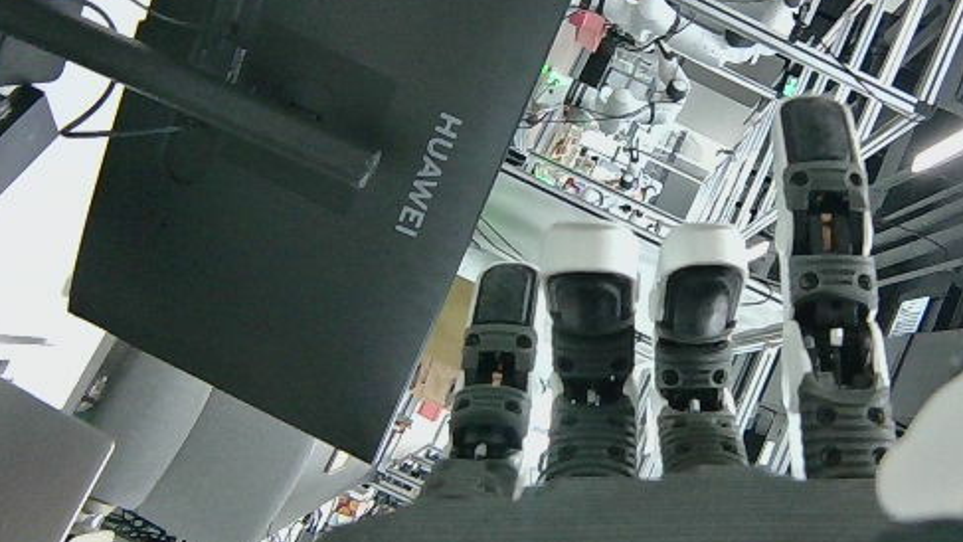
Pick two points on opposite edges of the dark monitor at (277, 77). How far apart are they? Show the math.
True size ≈ 31.4 cm
Opposite edges: (145, 23), (498, 169)
Size in the image = √((498 − 145)² + (169 − 23)²) = 382 px
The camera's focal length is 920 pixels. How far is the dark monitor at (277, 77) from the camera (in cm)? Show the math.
Depth = focal length × true size ÷ size in the image = 920 × 31.4 ÷ 382 = 75.6 cm
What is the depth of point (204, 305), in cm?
80.6
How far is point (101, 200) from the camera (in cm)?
79.3
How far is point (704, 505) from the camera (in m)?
0.102
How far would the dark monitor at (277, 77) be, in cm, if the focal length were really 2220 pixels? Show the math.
Depth = focal length × true size ÷ size in the image = 2220 × 31.4 ÷ 382 = 182.5 cm
